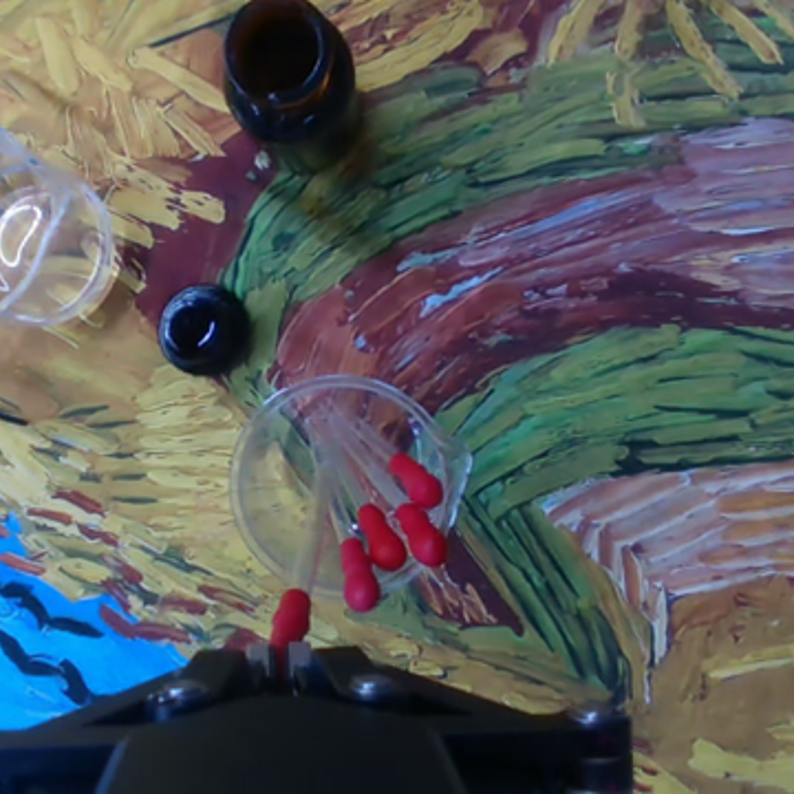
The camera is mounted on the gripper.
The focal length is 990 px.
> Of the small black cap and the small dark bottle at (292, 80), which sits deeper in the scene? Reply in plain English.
Between the small black cap and the small dark bottle at (292, 80), the one lying at greater depth is the small black cap.
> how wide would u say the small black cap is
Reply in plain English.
The true width of the small black cap is 42 mm.
